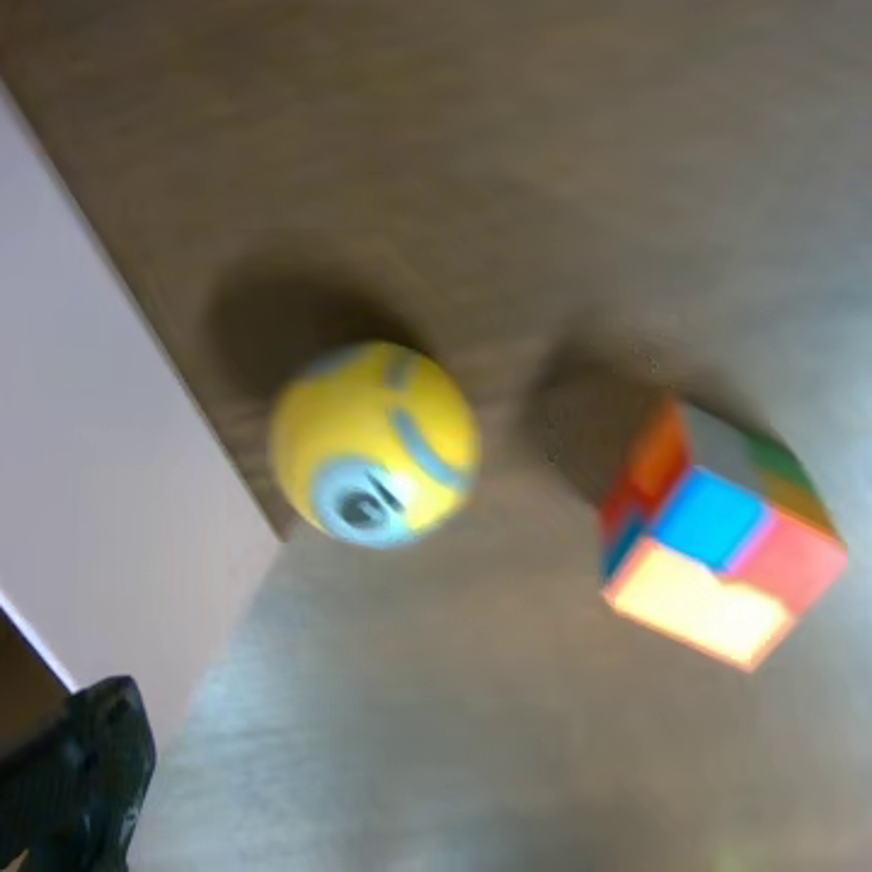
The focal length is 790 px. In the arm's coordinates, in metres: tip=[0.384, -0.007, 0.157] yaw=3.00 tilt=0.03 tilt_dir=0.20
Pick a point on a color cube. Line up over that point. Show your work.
Color cube: at (723, 546)
Going straight down, the gripper lands at: (550, 319)
Gap right in the picture: about 0.049 m
Gap up in the picture: about -0.048 m
Picture right, in the arm's axes = (cos(yaw), sin(yaw)) = (cos(3.00), sin(3.00)) = (-0.990, 0.141)
Picture up, in the arm's axes = (-sin(yaw), cos(yaw)) = (-0.141, -0.990)
Move = gap right * picture right + gap up * picture up = 0.049 * (-0.990, 0.141) + (-0.048) * (-0.141, -0.990) = (-0.042, 0.054) m
Goal = tip + move = (0.384, -0.007) + (-0.042, 0.054) = (0.342, 0.047) m
Distance to move = sqrt((-0.042)^2 + 0.054^2) = 0.068 m
Lined up to begin with (within 0.02 m)? 0.068 >= 0.02, so no
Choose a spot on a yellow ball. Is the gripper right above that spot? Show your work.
Yellow ball: at (374, 432)
Going straight down, the gripper lands at: (550, 319)
Gap right in the picture: about -0.045 m
Gap up in the picture: about -0.015 m
Picture right, in the arm's axes = (cos(yaw), sin(yaw)) = (cos(3.00), sin(3.00)) = (-0.990, 0.141)
Picture up, in the arm's axes = (-sin(yaw), cos(yaw)) = (-0.141, -0.990)
Move = gap right * picture right + gap up * picture up = -0.045 * (-0.990, 0.141) + (-0.015) * (-0.141, -0.990) = (0.047, 0.009) m
Goal = tip + move = (0.384, -0.007) + (0.047, 0.009) = (0.431, 0.002) m
Distance to move = sqrt(0.047^2 + 0.009^2) = 0.048 m
Lined up (within 0.02 m)? 0.048 >= 0.02, so no
